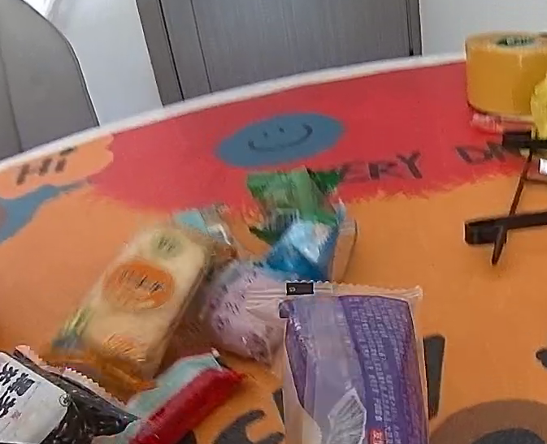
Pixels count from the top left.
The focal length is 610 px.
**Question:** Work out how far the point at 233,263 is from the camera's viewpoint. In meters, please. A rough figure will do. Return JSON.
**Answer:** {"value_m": 0.29}

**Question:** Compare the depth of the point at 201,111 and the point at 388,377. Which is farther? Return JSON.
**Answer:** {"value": "point at 201,111"}

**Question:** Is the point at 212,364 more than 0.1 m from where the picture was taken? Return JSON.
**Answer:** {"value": true}

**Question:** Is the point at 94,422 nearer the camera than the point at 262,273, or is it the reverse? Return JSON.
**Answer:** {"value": "point at 94,422"}

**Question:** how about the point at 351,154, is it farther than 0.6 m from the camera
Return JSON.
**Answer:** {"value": false}

